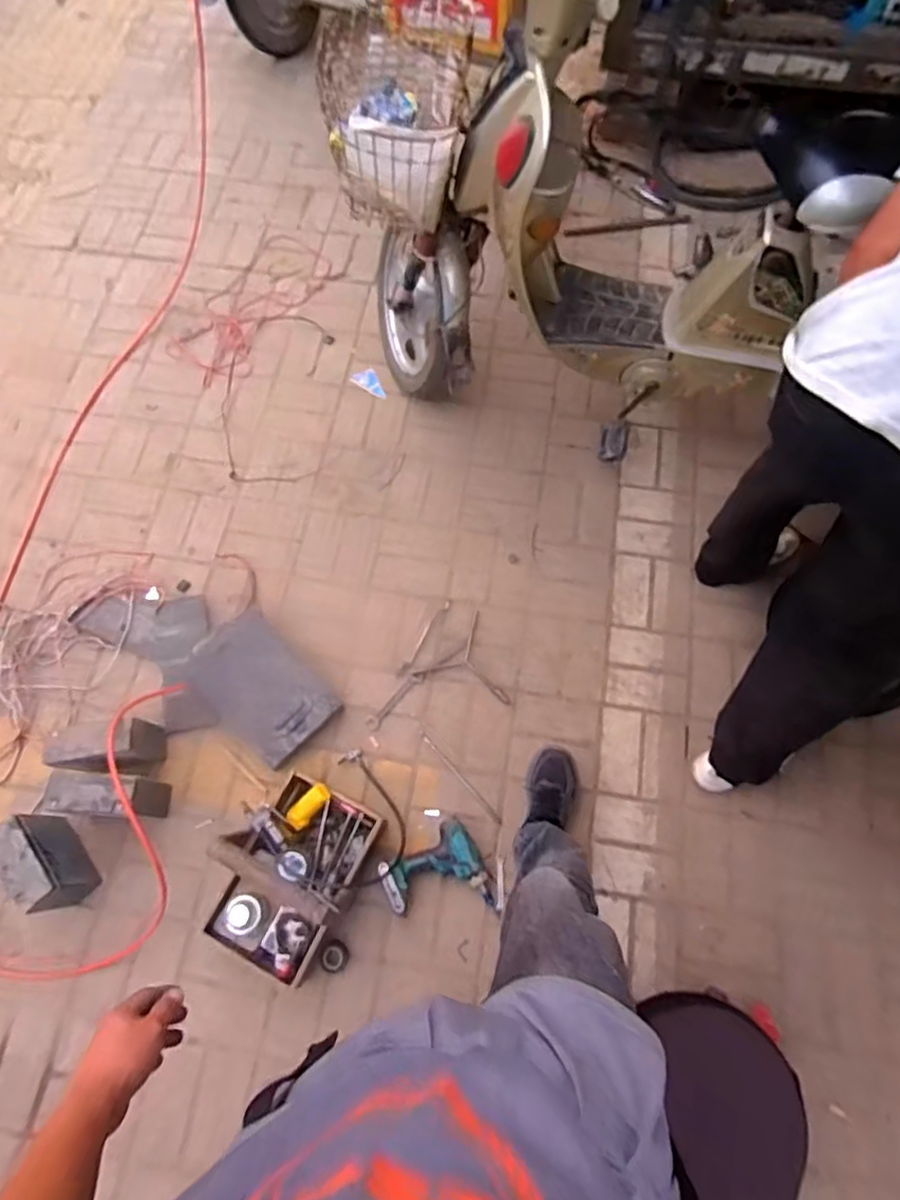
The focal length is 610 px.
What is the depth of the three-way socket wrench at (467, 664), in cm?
145.9
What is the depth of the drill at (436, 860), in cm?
126.7
